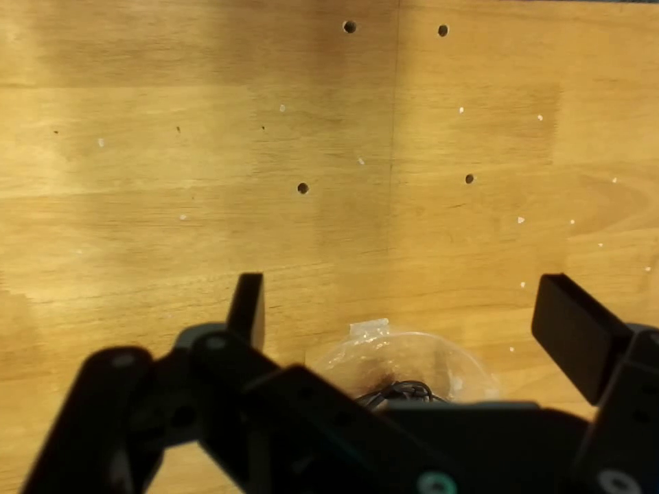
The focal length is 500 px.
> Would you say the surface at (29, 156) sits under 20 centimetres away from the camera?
No
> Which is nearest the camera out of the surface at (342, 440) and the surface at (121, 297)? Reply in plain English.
Of the surface at (342, 440) and the surface at (121, 297), the lower depth value goes to the surface at (342, 440).
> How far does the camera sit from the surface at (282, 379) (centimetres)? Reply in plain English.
The distance from the camera to the surface at (282, 379) is 9.3 centimetres.
